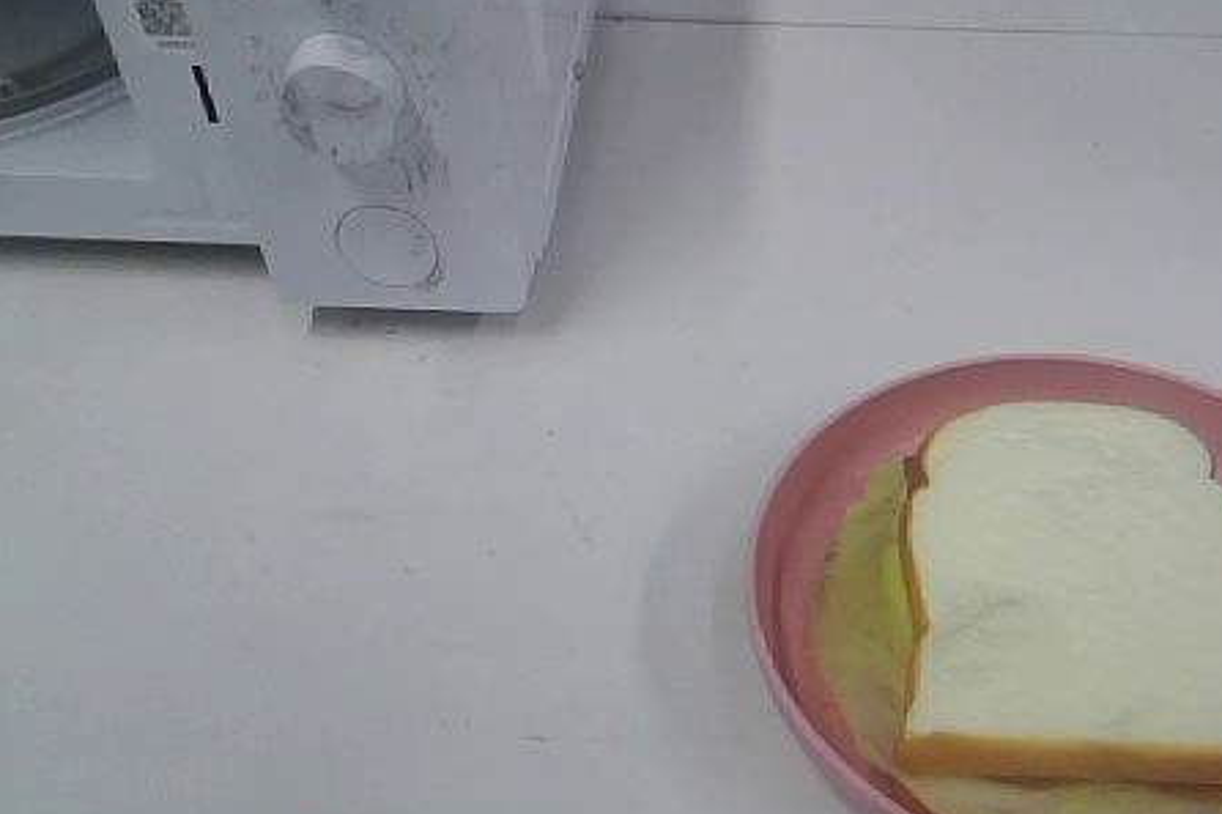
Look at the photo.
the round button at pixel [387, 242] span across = 3.5 cm
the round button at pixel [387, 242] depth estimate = 49.3 cm
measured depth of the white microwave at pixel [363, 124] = 43.8 cm
